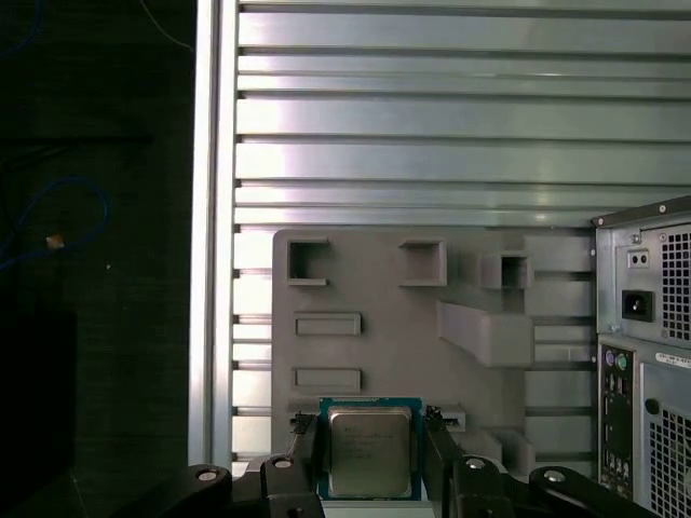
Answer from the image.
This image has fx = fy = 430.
measured depth of the cpu at pixel column 369, row 457 (cm)	14.9
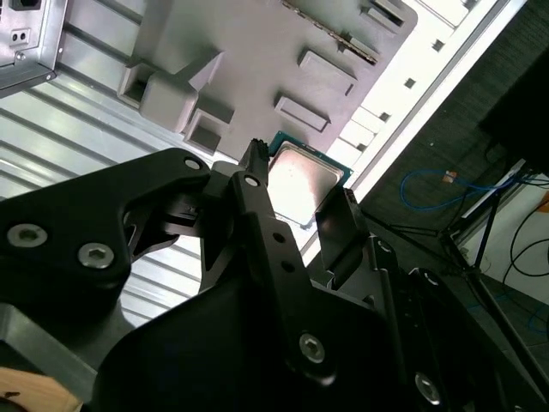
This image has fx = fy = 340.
measured depth of the cpu at pixel column 302, row 179 (cm)	15.3
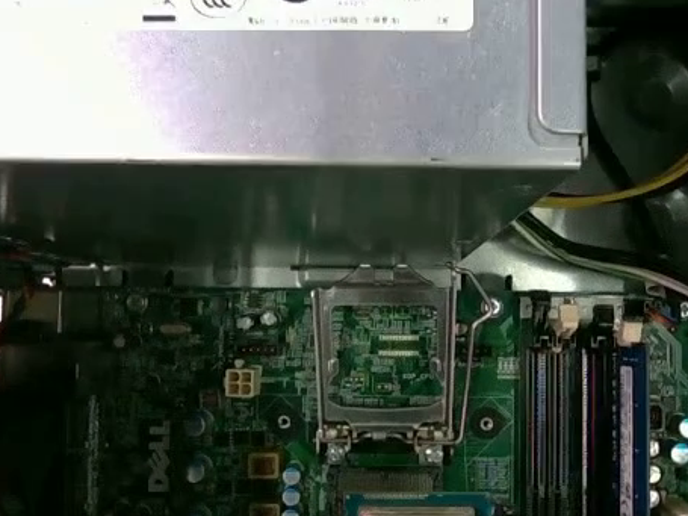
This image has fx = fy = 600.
measured depth of pixel column 300, row 2 (cm)	8.7
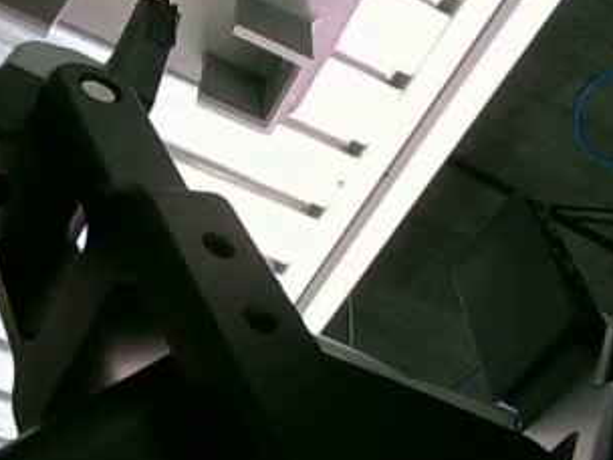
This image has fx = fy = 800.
measured depth of pixel column 505, row 335 (cm)	13.9
